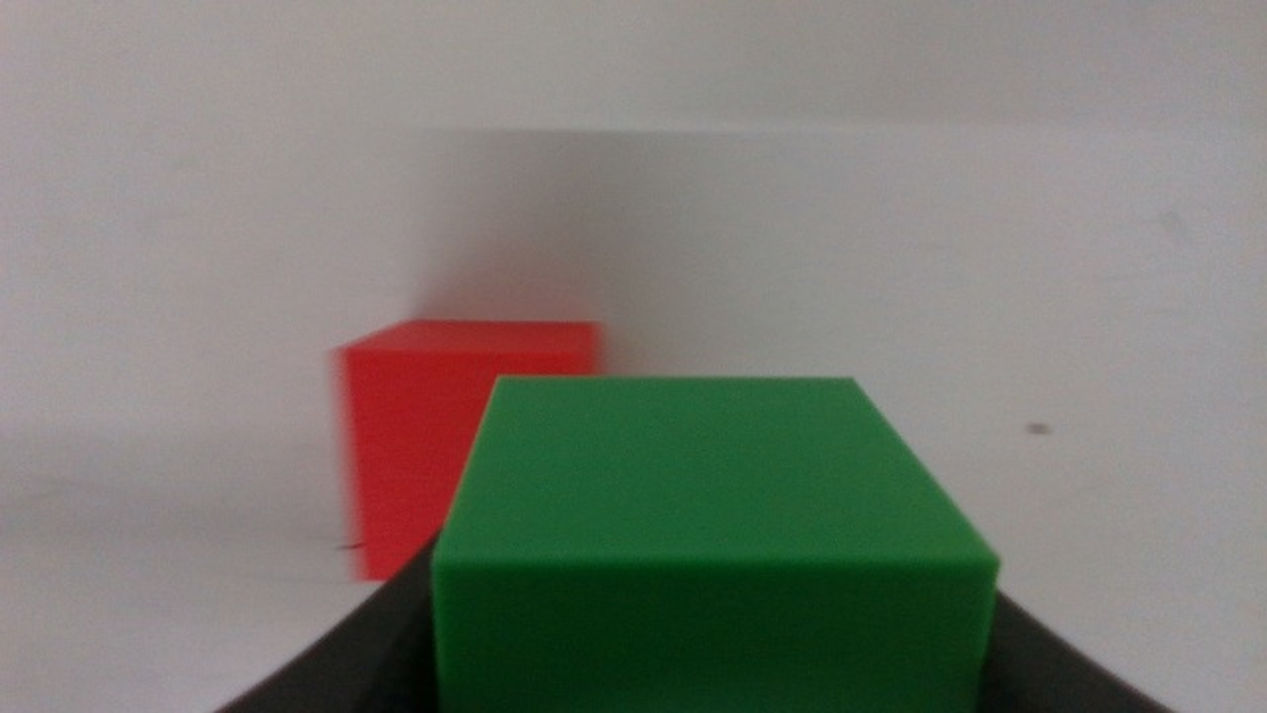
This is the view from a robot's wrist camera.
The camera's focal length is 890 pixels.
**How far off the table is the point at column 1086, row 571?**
0.0 centimetres

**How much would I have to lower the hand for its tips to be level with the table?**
11.3 centimetres

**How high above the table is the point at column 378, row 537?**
5.2 centimetres

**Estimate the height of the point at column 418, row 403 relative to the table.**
5.5 centimetres

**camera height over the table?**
22.7 centimetres

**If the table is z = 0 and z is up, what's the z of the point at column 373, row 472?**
5.3 centimetres

